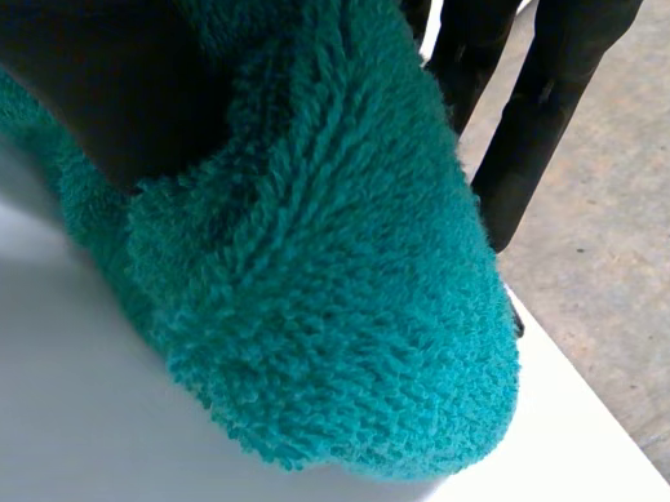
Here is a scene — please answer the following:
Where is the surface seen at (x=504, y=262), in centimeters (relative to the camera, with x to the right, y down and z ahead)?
(23.4, 1.6, 71.0)

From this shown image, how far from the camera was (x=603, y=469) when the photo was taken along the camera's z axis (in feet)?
1.161

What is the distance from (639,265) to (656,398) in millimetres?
151

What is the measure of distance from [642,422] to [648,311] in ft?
0.404

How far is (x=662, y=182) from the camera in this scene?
2.010ft

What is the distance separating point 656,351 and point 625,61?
0.386 meters

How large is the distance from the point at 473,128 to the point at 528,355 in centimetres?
46.3

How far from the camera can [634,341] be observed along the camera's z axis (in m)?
0.586

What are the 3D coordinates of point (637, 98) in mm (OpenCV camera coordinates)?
(392, -198, 659)

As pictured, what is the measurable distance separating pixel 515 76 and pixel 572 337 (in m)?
0.405

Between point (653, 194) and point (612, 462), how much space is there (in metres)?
0.366

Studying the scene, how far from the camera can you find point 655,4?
2.229 feet

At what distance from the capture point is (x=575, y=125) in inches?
27.57

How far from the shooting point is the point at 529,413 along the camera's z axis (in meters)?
0.312

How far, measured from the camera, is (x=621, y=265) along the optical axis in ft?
2.021

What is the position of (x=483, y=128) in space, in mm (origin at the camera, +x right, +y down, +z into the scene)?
(232, -192, 795)

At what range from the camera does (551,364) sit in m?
0.505

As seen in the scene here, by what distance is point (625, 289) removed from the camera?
606 mm
